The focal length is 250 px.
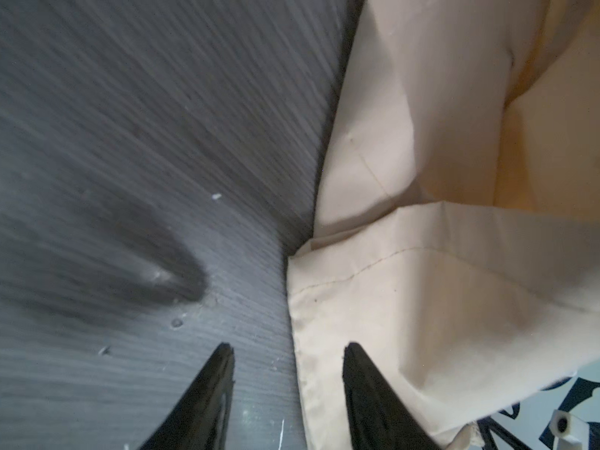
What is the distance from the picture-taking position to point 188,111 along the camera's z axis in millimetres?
71

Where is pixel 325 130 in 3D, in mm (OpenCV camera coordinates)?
(10, -35, 100)

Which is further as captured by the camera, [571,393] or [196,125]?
[571,393]

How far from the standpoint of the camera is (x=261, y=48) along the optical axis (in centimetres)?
7.5

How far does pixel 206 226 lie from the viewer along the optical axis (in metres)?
0.09

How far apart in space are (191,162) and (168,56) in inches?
1.06

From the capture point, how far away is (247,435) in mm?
163

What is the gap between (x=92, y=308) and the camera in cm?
7.7

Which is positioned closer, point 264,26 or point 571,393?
point 264,26

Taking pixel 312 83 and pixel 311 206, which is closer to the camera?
pixel 312 83

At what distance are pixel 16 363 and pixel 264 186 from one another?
0.09 metres

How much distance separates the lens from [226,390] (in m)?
0.09

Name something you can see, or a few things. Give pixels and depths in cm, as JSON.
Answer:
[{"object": "beige leg hem", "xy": [365, 280], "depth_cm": 13.0}]

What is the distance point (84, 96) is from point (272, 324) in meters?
0.11

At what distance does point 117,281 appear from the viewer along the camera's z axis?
0.08 meters

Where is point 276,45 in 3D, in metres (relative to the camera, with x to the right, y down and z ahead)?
(-0.007, -0.053, 0.077)

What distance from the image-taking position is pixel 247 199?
94mm

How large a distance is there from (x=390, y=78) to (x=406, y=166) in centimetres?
3.5
